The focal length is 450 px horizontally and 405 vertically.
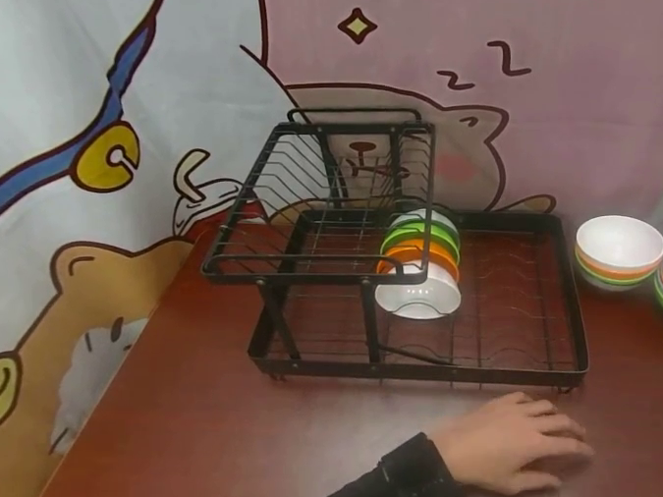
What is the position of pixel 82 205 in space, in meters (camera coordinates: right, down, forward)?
(-0.280, -0.056, 0.605)

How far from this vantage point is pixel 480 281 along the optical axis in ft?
2.156

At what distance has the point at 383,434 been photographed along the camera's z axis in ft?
1.798

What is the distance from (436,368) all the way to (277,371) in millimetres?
206

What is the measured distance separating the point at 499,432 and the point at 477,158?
1.255 feet

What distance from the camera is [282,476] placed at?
0.544 metres

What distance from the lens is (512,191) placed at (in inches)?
25.32

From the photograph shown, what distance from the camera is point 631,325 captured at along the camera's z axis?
0.587m

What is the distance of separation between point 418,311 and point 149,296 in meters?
0.401

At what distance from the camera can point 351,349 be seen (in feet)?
2.071

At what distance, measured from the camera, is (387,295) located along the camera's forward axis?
0.624 metres

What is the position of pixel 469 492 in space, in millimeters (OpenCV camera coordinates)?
(149, 296, 483)

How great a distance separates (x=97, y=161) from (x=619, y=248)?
65.6 cm

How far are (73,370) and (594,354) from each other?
67.8 centimetres

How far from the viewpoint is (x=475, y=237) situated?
2.350 ft

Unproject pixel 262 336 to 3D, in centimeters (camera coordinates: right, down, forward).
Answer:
(-8.3, 12.2, 60.3)

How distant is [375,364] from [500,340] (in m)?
0.180

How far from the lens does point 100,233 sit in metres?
0.636
